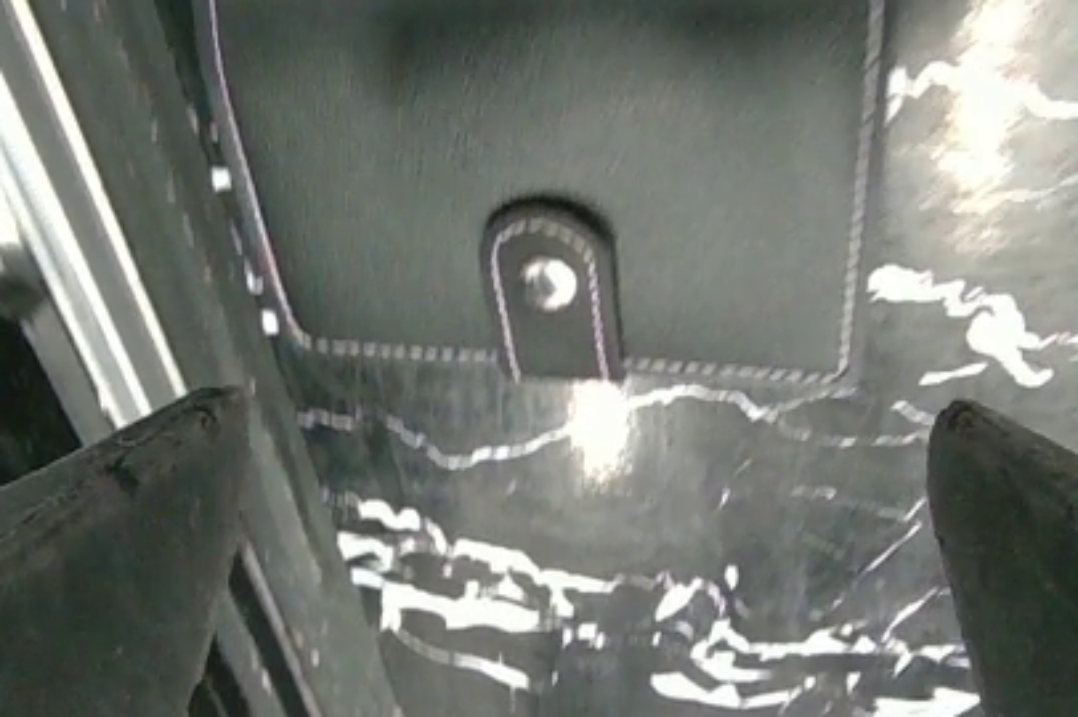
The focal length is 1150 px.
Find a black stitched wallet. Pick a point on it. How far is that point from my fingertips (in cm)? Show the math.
Where the fingertips would meet: at (582, 423), depth ≈ 14.9 cm
Black stitched wallet: at (548, 96), depth ≈ 19.5 cm
Ahead = object depth - fingertip depth = 19.5 - 14.9 = 4.6 cm
Right of the fingertips ≈ -0.6 cm
Down from the fingertips ≈ -5.0 cm
Straight-line distance = √(ahead² + right² + down²) = √(4.6² + (-0.6)² + (-5.0)²) = 6.8 cm
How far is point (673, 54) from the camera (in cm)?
18.7
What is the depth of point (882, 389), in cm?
22.3
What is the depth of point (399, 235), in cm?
21.6
